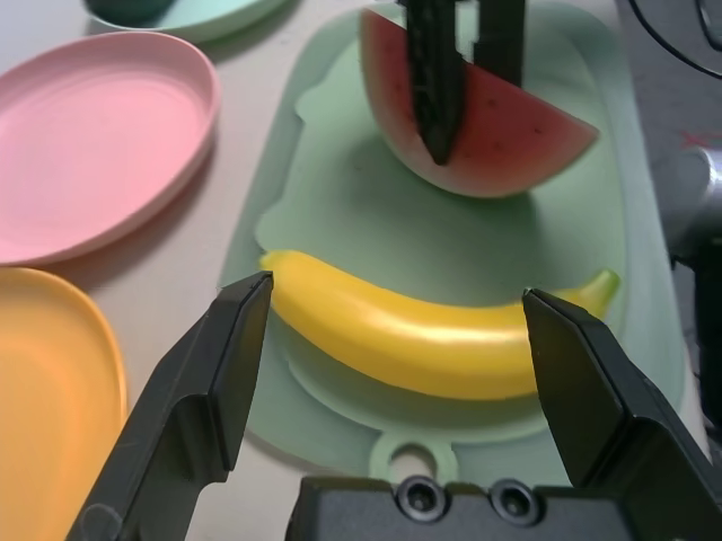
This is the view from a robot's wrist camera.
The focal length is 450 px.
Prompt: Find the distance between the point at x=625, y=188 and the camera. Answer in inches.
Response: 9.0in

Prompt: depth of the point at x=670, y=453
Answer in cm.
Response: 7.2cm

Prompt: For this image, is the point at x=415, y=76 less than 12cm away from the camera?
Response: No

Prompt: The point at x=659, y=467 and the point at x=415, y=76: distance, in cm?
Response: 17.0cm

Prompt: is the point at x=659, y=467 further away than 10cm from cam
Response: No

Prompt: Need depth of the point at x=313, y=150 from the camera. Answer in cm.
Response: 27.1cm

